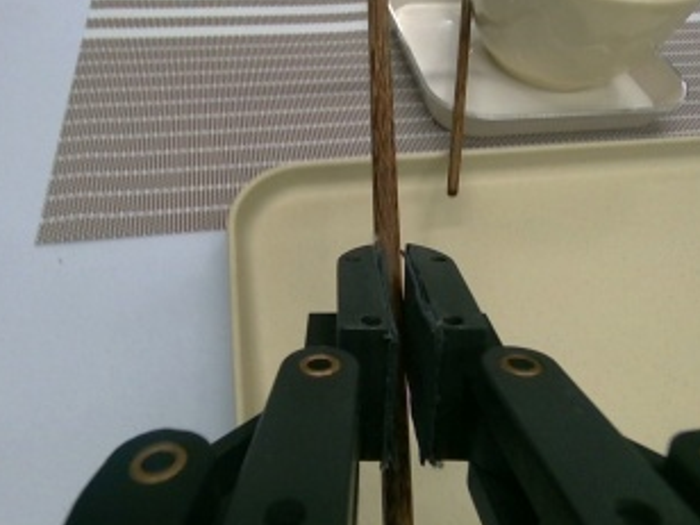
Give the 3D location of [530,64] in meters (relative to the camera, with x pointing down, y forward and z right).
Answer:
(-0.105, 0.262, 0.096)

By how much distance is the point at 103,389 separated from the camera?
0.162m

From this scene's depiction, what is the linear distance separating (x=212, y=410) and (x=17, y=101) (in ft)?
0.640

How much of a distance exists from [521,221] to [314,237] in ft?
0.303

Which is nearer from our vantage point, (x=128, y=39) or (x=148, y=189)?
(x=148, y=189)

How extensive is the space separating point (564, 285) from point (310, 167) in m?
0.117

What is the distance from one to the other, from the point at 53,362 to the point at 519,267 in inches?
7.04

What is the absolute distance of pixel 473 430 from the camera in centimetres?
7.6

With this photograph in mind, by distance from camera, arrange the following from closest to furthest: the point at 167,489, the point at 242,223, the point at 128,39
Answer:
the point at 167,489 → the point at 242,223 → the point at 128,39

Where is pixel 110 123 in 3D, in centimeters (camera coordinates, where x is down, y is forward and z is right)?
(-6.8, 23.7, -11.7)

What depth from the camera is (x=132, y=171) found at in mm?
219

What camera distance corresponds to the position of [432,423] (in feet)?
0.252

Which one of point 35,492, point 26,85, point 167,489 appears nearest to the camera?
point 167,489

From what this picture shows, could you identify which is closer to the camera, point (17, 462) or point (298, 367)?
point (298, 367)

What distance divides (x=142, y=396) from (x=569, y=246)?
0.179 meters

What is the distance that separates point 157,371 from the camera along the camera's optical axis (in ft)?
0.550

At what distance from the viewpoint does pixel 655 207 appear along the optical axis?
233mm

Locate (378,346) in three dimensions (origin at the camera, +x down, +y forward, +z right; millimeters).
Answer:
(13, 75, 4)

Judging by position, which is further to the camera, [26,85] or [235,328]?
[26,85]

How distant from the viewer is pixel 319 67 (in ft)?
0.922

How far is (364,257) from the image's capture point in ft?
0.320

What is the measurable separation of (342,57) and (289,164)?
0.112m

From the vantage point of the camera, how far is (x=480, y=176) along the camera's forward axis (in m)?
0.232
